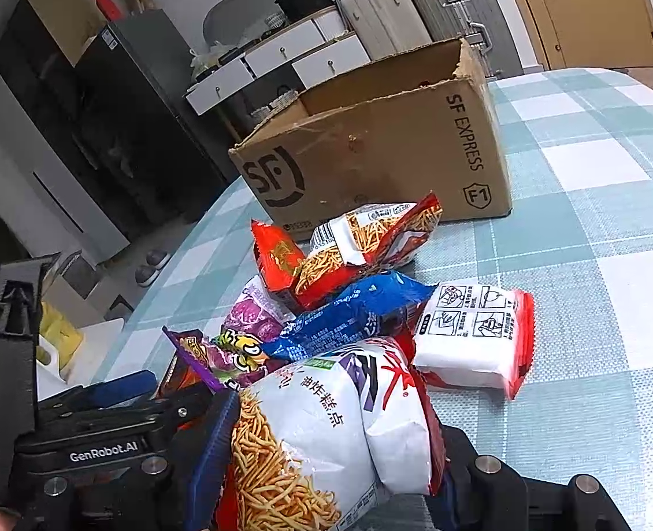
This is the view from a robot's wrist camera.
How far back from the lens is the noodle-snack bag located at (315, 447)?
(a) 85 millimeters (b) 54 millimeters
a
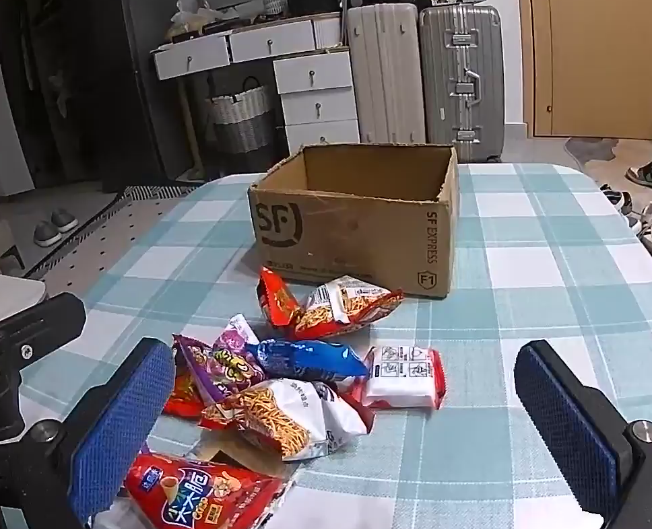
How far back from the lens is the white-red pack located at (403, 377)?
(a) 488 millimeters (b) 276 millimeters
b
